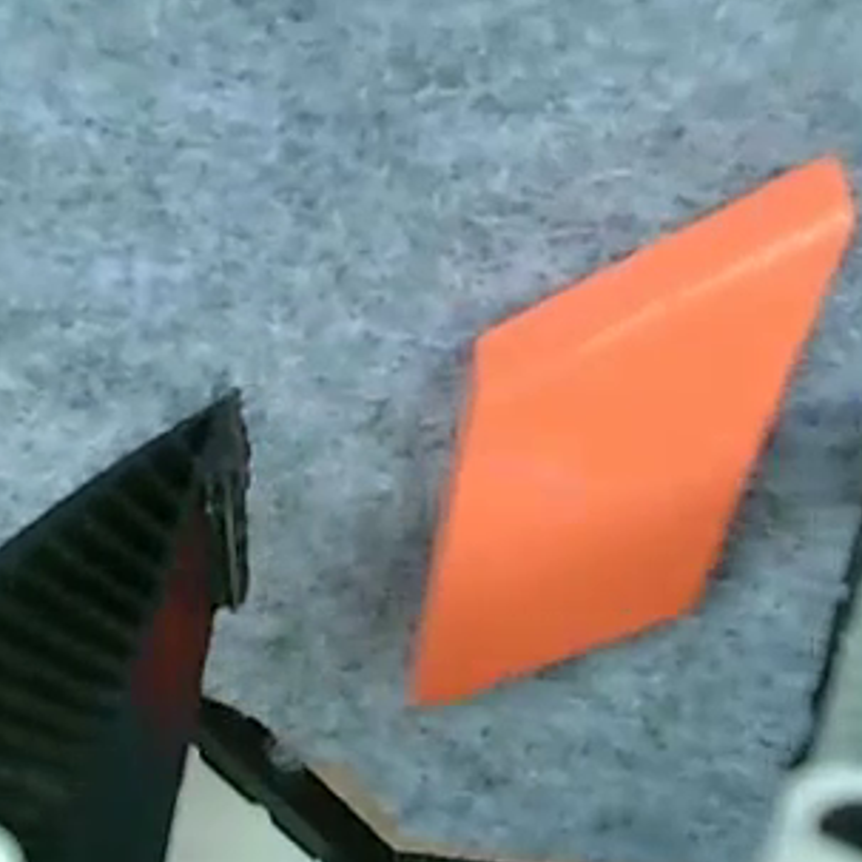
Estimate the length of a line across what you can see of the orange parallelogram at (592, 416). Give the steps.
Actual span ~ 2.7 cm
Edges: (473, 367), (744, 480)
Apparent span = sqrt((744 - 473)**2 + (480 - 367)**2) = 294 px
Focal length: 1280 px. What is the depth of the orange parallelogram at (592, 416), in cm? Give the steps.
Distance from the camera = focal length * actual span / apparent span = 1280 * 2.7 / 294 = 11.8 cm
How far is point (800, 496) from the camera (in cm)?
12.6
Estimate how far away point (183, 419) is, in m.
0.13
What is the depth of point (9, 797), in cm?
8.2
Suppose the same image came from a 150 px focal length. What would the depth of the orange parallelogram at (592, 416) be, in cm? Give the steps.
Distance from the camera = focal length * actual span / apparent span = 150 * 2.7 / 294 = 1.4 cm
